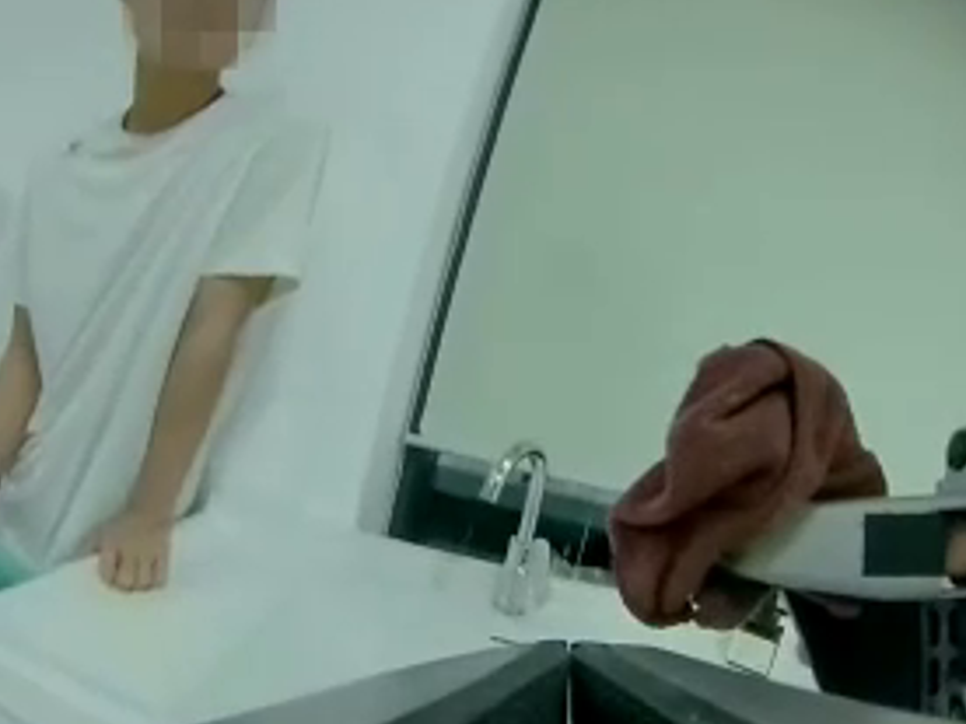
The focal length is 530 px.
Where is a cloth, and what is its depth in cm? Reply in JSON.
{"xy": [747, 480], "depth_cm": 15.5}
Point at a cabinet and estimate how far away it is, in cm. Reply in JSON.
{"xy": [180, 627], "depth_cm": 46.0}
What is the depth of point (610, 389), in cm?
97.3
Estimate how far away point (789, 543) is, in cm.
16.4
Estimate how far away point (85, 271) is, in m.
0.519
